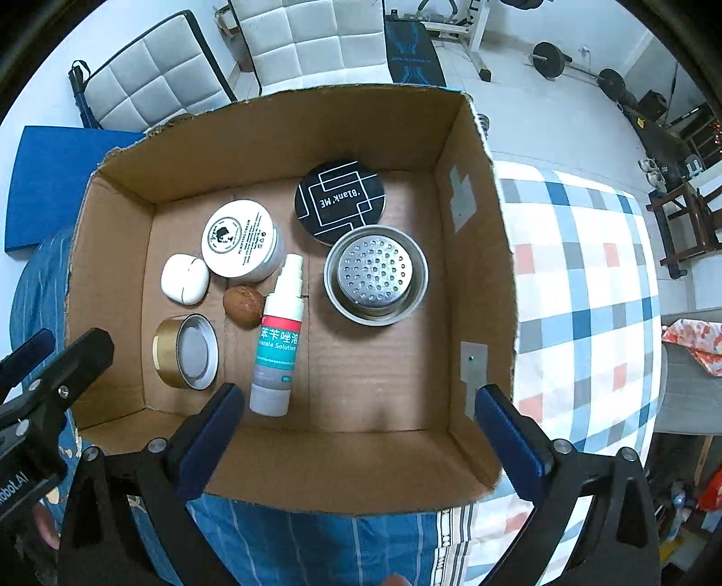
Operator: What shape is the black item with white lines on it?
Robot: It is round, like a flat disc.
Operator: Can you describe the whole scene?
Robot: An open cardboard box holding several small objects, including a spray bottle, a jar and a metal piece with holes, sits on a surface with blue and checkered cloth. Dark gripper parts reach in from the lower edge of the view. White padded chairs and a barbell can be seen in the room behind.
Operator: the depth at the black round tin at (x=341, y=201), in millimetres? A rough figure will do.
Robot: 236 mm.
